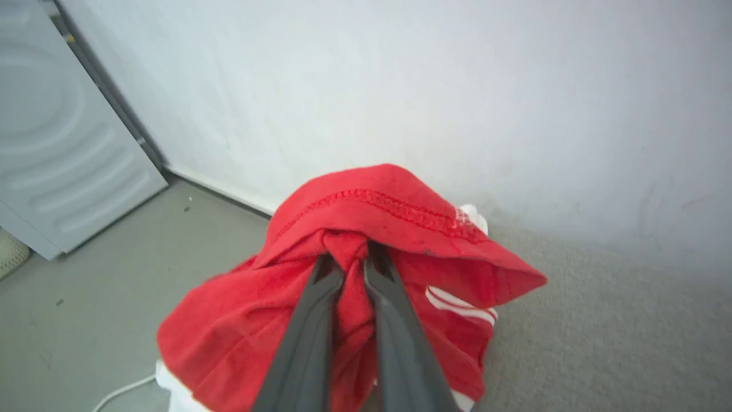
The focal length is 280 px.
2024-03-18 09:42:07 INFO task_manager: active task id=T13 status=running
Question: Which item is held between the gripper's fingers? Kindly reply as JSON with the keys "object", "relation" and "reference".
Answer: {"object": "red cloth", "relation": "between", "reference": "gripper fingers"}

Question: What's the range from the camera to the point at x=142, y=336? Answer in mm.
Answer: It's roughly 680mm from the lens.

Question: does the pale wall at x=457, y=86 sit closer to the lens than the point at x=188, y=101 does
Answer yes or no.
Answer: Yes

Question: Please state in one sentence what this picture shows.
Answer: The picture shows a dark two-fingered gripper holding a piece of red fabric in front of a pale wall.

Question: Estimate how far from the lens the point at x=583, y=226 is. Answer in mm.
Answer: Somewhere near 329mm.

Question: How far is the point at x=454, y=121 from me, looking through this camera? Answer in mm.
Answer: Depth: 342mm.

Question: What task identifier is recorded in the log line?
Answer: The recorded task identifier is T13.

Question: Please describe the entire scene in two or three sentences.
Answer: A dark gripper in the foreground pinches a red cloth that has a stitched hem and some white markings. Behind it are a pale wall and a greyish floor surface. A light grey panel with moulded curved ridges stands at the left, and a thin white cable is visible near the bottom.

